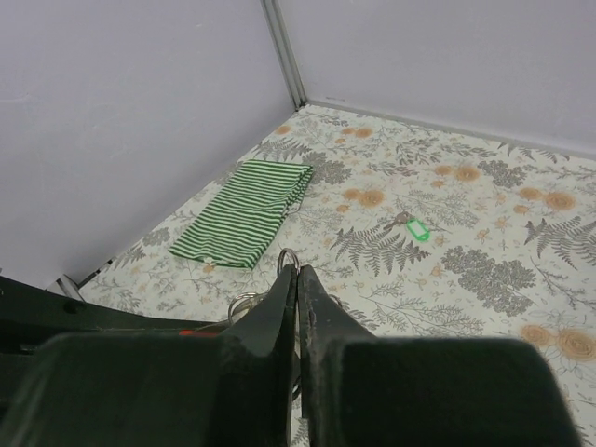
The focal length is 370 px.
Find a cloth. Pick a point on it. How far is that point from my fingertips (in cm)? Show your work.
Where the fingertips would meet: pixel (299, 273), depth ≈ 14.9 cm
Cloth: pixel (237, 227), depth ≈ 69.6 cm
Ahead = object depth - fingertip depth = 69.6 - 14.9 = 54.7 cm
Right of the fingertips ≈ -12.2 cm
Down from the fingertips ≈ -1.9 cm
Total distance = √(ahead² + right² + down²) = √(54.7² + (-12.2)² + (-1.9)²) = 56.1 cm
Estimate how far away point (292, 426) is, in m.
0.08
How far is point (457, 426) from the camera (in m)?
0.03
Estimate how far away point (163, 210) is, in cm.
86.4
